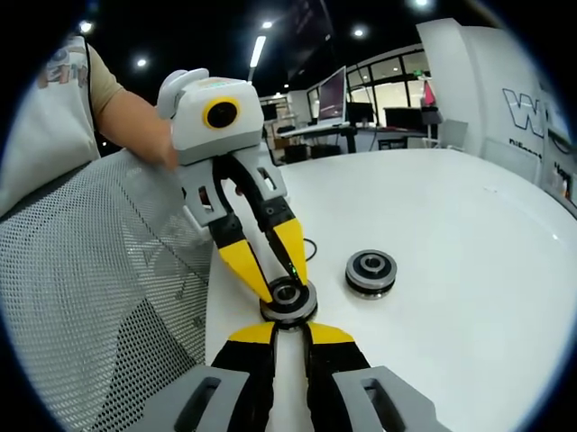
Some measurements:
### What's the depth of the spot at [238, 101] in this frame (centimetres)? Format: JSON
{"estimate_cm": 9.7}

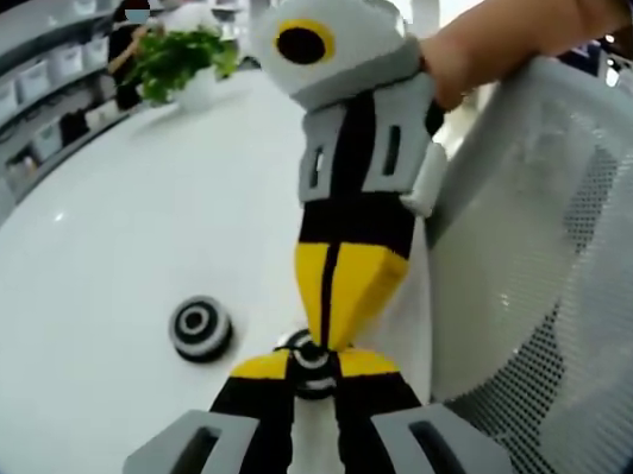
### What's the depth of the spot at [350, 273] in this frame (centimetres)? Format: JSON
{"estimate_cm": 9.8}

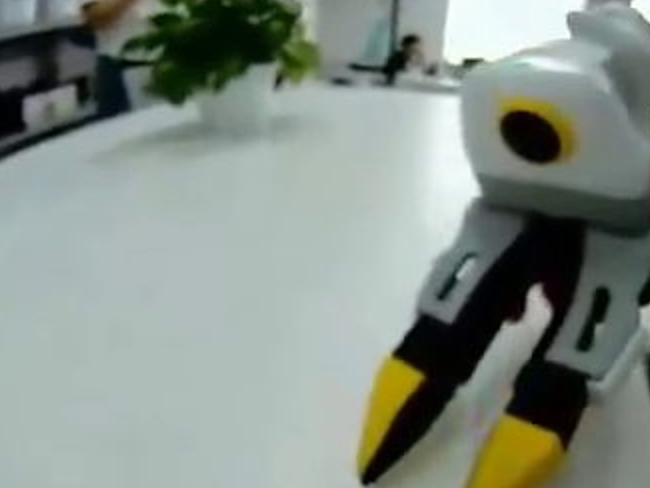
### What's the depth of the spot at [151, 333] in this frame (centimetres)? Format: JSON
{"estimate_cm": 23.7}

